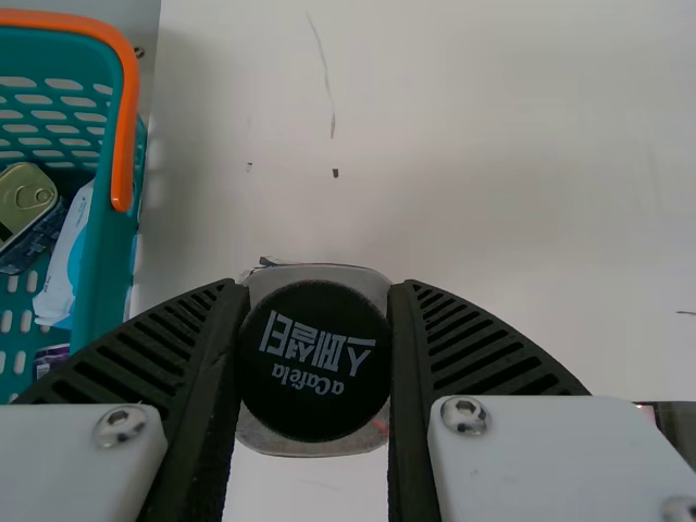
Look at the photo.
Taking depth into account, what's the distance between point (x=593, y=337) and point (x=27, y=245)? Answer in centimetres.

approximately 46.1 cm

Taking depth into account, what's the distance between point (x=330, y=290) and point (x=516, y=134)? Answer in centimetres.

approximately 25.5 cm

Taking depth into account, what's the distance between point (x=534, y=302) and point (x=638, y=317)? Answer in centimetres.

approximately 7.2 cm

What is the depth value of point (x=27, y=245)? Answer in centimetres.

approximately 37.5 cm

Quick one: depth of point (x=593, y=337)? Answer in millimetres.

approximately 275 mm

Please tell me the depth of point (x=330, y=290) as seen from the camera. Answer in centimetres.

approximately 10.6 cm

